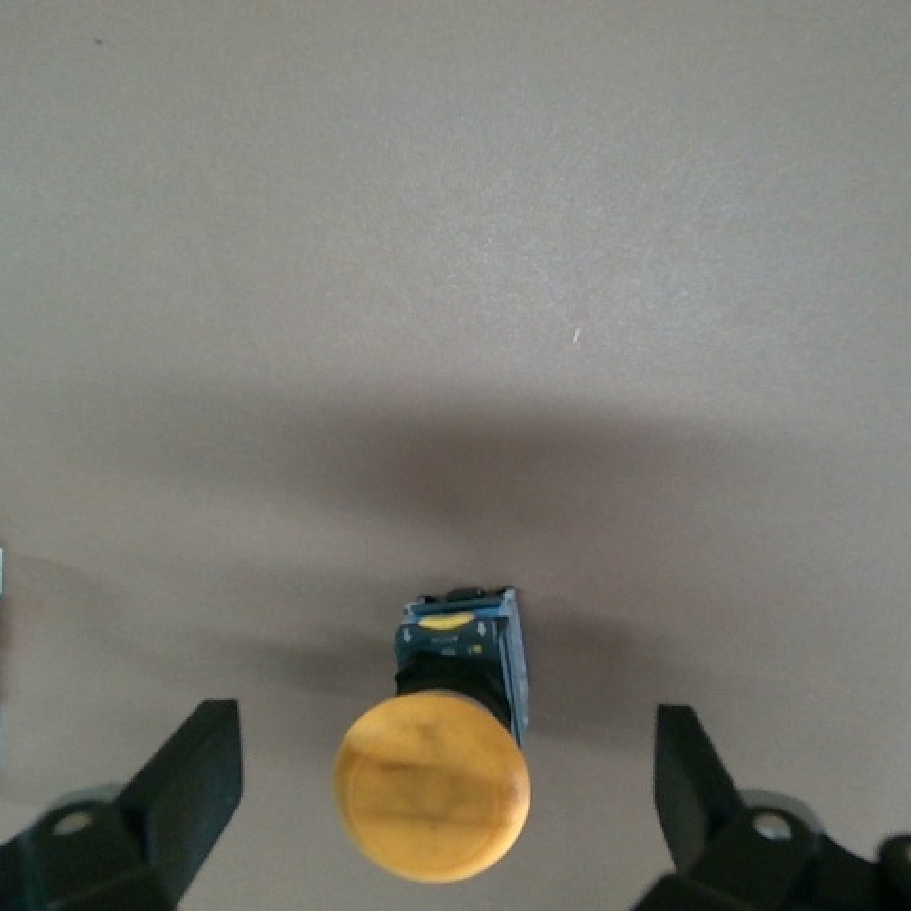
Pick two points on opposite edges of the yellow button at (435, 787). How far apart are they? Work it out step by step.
Actual size ≈ 3.6 cm
Opposite edges: (336, 787), (528, 787)
Apparent size = 528 − 336 = 192 px
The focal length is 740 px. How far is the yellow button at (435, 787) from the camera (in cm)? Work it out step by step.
Depth = focal length × actual size ÷ apparent size = 740 × 3.6 ÷ 192 = 13.9 cm
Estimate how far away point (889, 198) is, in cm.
19.1
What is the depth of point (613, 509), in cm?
20.6
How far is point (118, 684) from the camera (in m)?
0.222
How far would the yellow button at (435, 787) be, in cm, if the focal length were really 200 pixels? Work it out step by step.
Depth = focal length × actual size ÷ apparent size = 200 × 3.6 ÷ 192 = 3.8 cm
